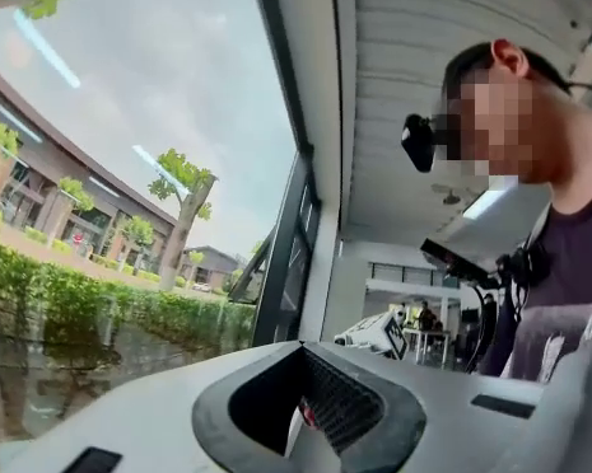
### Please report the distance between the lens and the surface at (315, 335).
178.6 cm

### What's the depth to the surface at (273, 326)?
103.9 cm

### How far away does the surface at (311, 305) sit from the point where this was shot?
188.5 cm

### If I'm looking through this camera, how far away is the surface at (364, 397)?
5.9 cm

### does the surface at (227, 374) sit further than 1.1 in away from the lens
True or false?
True

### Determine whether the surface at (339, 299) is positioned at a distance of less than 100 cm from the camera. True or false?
False

